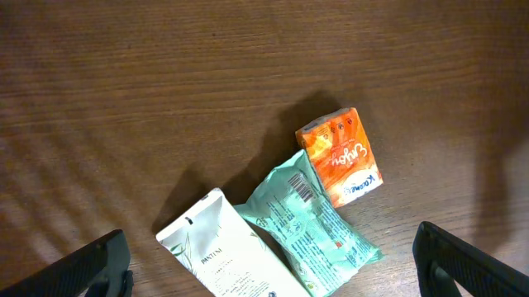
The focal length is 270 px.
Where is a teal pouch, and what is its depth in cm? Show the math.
Location: (287, 206)
Endpoints: (267, 177), (346, 280)
Span in the image = √((346 - 267)² + (280 - 177)²) = 130 px
Actual span ≈ 11.1 cm
Distance from the camera = focal length × actual span / span in the image = 270 × 11.1 / 130 = 23.1 cm
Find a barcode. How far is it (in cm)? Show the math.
Location: (298, 182)
Endpoints: (293, 176), (311, 198)
Span in the image = √((311 - 293)² + (198 - 176)²) = 28 px
Actual span ≈ 2.3 cm
Distance from the camera = focal length × actual span / span in the image = 270 × 2.3 / 28 = 22.2 cm
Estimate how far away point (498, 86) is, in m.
0.265
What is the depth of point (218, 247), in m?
0.217
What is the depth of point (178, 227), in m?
0.222
